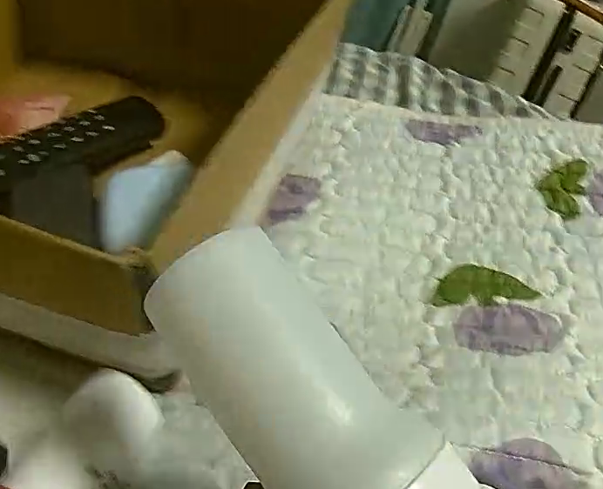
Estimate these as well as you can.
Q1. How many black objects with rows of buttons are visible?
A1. There is one such object visible.

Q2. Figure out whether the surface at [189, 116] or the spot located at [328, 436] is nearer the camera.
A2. The spot located at [328, 436]

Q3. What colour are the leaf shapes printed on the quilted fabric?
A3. Green.

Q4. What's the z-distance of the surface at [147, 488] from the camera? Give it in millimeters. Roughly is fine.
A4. 175 millimeters

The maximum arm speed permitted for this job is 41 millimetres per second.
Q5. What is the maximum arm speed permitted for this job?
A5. The maximum permitted arm speed is 41 millimetres per second.

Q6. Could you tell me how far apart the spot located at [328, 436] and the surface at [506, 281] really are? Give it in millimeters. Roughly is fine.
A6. 180 millimeters

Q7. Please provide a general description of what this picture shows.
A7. The picture shows a pale cylindrical object in the foreground beside a cardboard box containing assorted items, with a patterned quilted fabric spread alongside.

